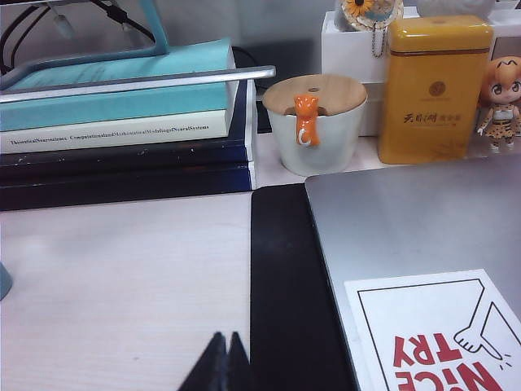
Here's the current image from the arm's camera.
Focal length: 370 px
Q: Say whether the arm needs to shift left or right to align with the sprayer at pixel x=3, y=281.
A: Left.
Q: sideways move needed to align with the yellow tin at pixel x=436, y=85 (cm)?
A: 15.6 centimetres to the right, more or less.
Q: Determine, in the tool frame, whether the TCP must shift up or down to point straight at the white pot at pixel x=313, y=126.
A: Move down.
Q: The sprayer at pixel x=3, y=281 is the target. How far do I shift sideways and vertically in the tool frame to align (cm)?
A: It's 20.1 centimetres to the left and 13.1 centimetres down.
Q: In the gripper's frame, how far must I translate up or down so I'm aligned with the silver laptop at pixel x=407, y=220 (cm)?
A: Shift 9.2 centimetres down.
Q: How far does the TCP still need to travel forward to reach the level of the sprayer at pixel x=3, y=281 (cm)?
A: Close to 14.8 centimetres.
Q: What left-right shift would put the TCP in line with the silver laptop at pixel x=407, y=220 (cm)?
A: Just about 12.0 centimetres to the right.
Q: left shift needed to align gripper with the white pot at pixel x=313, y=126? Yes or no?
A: No
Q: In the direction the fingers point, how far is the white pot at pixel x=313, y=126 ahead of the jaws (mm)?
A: 260 millimetres from the fingertips.
